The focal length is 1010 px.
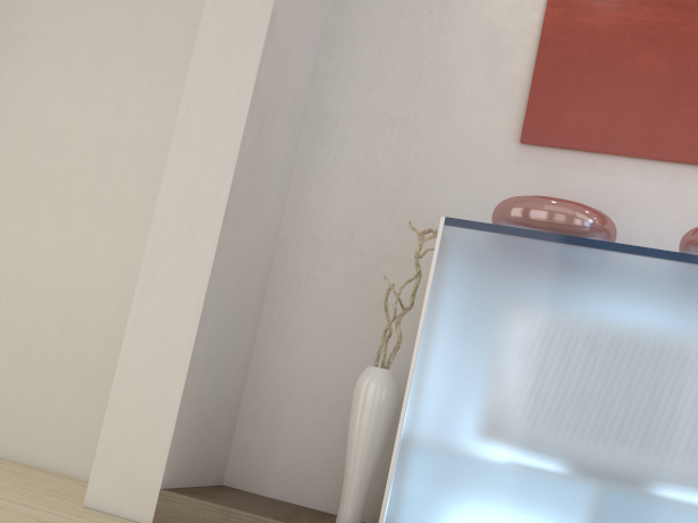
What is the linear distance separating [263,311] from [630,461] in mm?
2029

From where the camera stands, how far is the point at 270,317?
203 inches

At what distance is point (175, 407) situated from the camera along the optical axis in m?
4.43

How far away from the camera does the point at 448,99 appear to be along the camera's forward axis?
16.7ft

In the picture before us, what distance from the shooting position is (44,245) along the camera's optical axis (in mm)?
5606

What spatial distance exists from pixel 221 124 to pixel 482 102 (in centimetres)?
134

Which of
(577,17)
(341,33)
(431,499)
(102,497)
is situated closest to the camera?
(431,499)

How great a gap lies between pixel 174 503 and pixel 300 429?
0.85 meters

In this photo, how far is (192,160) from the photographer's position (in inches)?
182

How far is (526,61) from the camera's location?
503 cm

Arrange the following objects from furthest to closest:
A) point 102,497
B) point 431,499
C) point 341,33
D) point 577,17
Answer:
point 341,33 → point 577,17 → point 102,497 → point 431,499

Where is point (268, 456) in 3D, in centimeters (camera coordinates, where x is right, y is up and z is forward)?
(-40, -97, 501)

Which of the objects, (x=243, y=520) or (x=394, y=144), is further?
(x=394, y=144)

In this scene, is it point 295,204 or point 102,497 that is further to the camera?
point 295,204

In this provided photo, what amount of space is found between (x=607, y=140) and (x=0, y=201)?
338 cm

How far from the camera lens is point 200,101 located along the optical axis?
4679 mm

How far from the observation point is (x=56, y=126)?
573cm

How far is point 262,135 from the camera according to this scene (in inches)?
189

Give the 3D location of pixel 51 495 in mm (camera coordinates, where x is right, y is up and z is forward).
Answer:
(-1365, -1073, 4580)

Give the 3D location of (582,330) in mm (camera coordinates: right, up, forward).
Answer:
(930, -276, 4054)

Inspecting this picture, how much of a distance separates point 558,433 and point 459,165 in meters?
1.57

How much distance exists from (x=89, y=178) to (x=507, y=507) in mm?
3000

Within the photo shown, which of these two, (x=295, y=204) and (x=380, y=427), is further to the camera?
(x=295, y=204)
